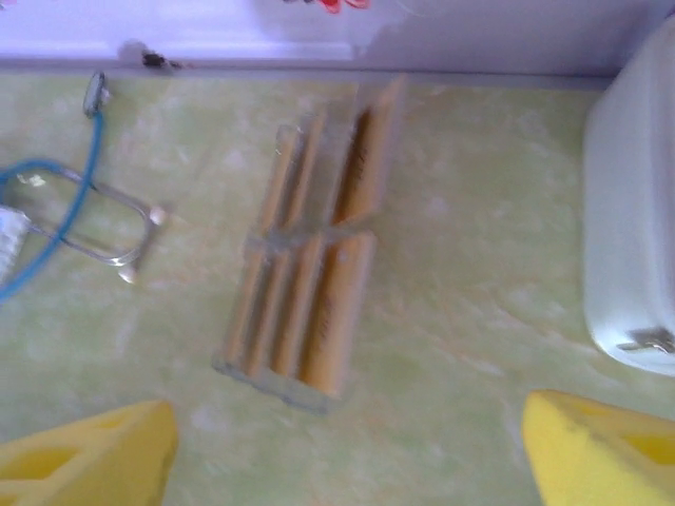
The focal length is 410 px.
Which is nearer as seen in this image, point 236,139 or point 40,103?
point 236,139

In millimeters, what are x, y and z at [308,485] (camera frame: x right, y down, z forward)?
(-23, 167, 294)

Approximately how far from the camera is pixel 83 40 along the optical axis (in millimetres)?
409

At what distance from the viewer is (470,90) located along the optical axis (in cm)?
35.7

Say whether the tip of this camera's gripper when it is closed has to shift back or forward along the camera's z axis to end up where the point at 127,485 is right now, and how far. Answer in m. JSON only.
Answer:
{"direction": "back", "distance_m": 0.018}

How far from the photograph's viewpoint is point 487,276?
315 millimetres

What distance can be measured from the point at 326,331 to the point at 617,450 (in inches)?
6.71

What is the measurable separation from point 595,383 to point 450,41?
0.951ft

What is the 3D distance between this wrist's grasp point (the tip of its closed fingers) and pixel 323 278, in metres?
0.157

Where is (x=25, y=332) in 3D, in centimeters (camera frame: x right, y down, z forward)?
(-27.6, 6.9, 35.6)

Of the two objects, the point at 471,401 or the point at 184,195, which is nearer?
the point at 471,401

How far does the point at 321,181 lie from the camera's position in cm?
28.8

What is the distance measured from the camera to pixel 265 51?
38.7cm

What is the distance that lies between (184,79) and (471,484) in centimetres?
43.1

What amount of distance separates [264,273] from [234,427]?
124 mm

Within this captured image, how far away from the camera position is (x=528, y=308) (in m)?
0.305

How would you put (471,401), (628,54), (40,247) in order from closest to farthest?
1. (471,401)
2. (628,54)
3. (40,247)

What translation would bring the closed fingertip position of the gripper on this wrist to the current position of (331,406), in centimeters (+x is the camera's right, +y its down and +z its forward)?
(-0.8, 7.8, 21.4)

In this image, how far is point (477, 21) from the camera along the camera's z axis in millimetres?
321

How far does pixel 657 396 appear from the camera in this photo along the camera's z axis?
0.915 ft

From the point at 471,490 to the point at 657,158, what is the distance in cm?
24.0

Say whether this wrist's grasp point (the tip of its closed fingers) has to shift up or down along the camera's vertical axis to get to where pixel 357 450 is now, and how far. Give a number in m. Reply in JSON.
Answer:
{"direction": "down", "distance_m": 0.106}

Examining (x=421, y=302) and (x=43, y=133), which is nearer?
(x=421, y=302)

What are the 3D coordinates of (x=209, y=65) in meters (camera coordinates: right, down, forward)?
(-0.133, -0.190, 0.413)

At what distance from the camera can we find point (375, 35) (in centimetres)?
34.9

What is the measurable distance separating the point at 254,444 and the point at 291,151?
225mm

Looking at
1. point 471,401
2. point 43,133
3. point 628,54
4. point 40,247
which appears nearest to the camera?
point 471,401
